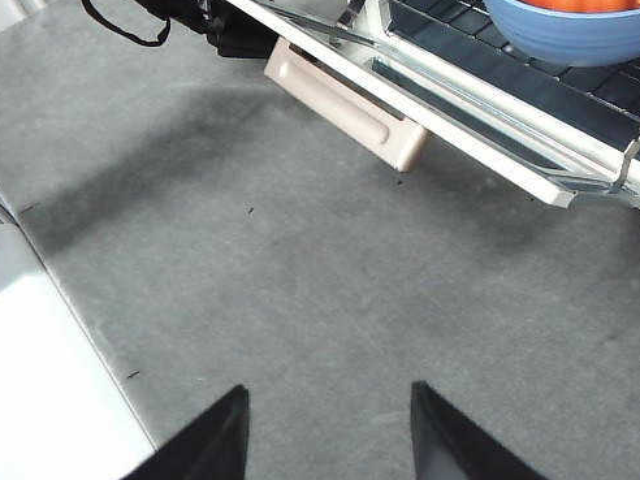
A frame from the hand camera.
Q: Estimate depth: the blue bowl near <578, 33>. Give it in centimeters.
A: The blue bowl near <578, 33> sits about 32.2 centimeters away.
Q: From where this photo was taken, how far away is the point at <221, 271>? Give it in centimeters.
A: The depth is 44.9 centimeters.
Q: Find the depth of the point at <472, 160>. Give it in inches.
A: That's 18.1 inches.
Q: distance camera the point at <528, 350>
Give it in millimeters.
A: 361 millimeters from the camera.
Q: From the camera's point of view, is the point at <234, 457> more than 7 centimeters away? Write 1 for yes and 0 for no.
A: 1
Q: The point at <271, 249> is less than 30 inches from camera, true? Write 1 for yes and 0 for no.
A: 1
